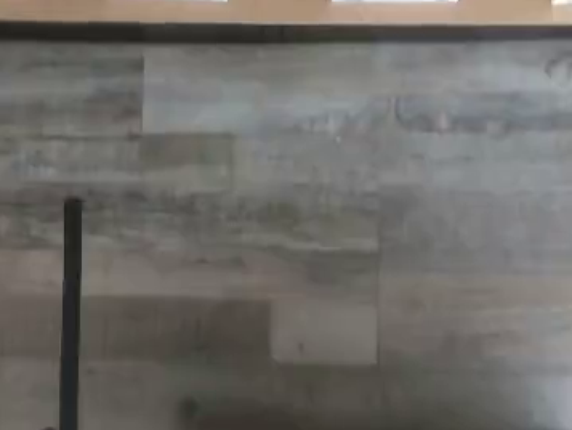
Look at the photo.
What's the camera's distance to the spot at pixel 149,26? Reply in plain English.
=> From where the picture was taken, the spot at pixel 149,26 is about 970 millimetres away.
How far does the spot at pixel 114,369 lie from the point of view of this shot? Reply in plain English.
=> Relative to the camera, the spot at pixel 114,369 sits at a depth of 976 millimetres.
Quick check: how far is the spot at pixel 18,332 from the spot at pixel 167,145? Reply in plain English.
=> distance from the spot at pixel 18,332 to the spot at pixel 167,145 is roughly 247 millimetres
What's the camera depth reading for the spot at pixel 71,294? Reply in plain English.
=> From where the picture was taken, the spot at pixel 71,294 is about 988 millimetres away.
What's the distance from my viewpoint to the spot at pixel 55,148? Reply in plain English.
=> From the viewpoint of this photo, the spot at pixel 55,148 is 1006 millimetres away.
How far is the spot at pixel 167,145 from where the picture was taken? Reply in plain English.
=> Relative to the camera, the spot at pixel 167,145 sits at a depth of 999 millimetres.
At what distance from the camera does the spot at pixel 18,332 appear? Reply in plain English.
=> The camera sees the spot at pixel 18,332 at a depth of 986 millimetres.
